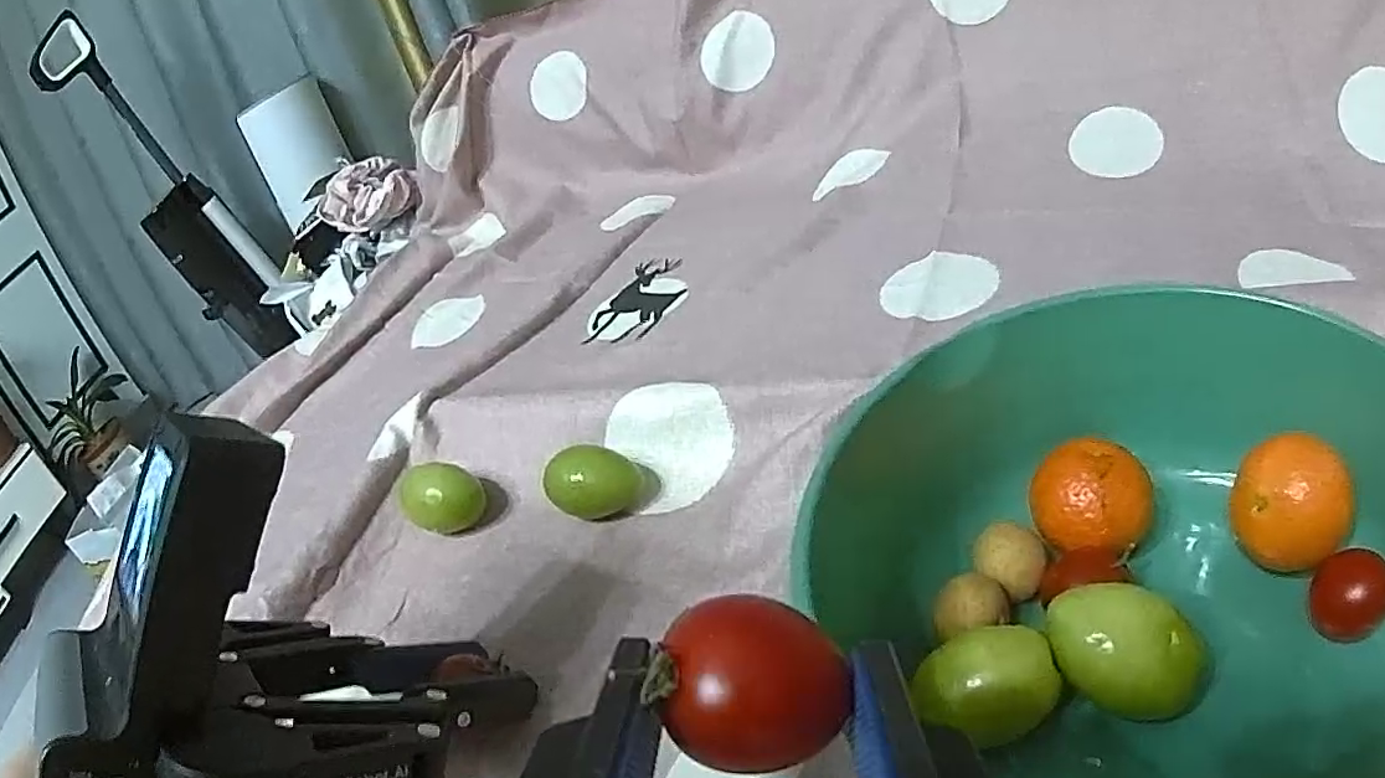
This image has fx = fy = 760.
Prompt: I'd like to know the width of the bigger tomato at (753, 683).
Response: About 1.1 inches

